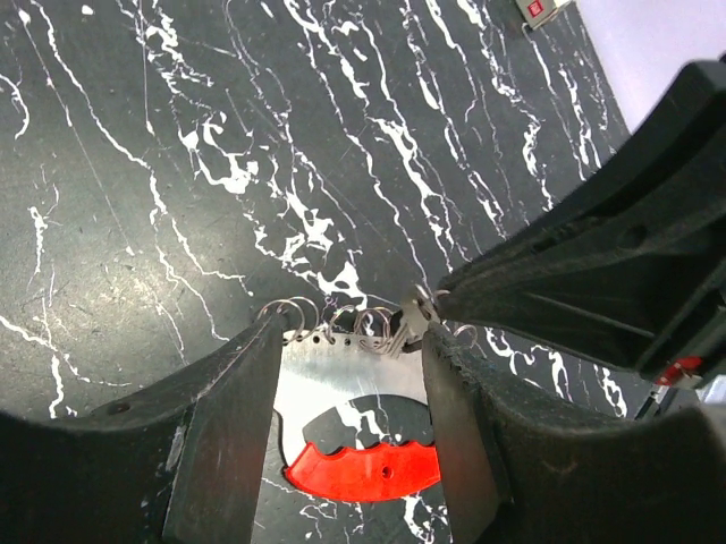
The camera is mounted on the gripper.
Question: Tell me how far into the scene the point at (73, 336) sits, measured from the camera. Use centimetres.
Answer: roughly 17.8 centimetres

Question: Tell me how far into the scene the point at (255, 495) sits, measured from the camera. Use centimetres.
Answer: roughly 11.5 centimetres

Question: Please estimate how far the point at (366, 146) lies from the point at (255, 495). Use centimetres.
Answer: roughly 22.9 centimetres

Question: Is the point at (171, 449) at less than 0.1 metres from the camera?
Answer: yes

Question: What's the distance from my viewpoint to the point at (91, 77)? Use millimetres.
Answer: roughly 203 millimetres

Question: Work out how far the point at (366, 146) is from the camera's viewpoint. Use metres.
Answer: roughly 0.292 metres

